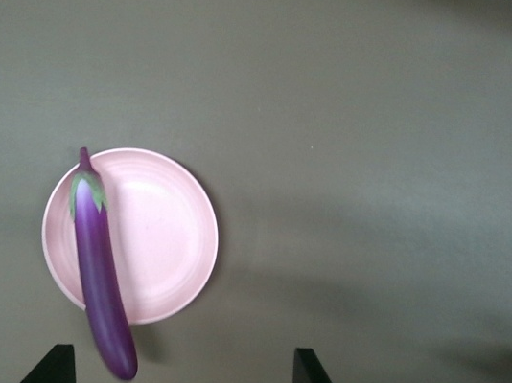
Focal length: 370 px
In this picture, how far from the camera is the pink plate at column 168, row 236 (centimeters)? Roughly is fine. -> 43 cm
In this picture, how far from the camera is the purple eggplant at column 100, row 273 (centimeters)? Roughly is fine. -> 39 cm
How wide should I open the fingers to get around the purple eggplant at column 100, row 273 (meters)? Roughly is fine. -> 0.04 m
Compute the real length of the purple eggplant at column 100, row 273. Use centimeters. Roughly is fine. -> 23 cm
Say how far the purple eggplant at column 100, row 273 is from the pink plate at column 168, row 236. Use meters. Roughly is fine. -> 0.09 m
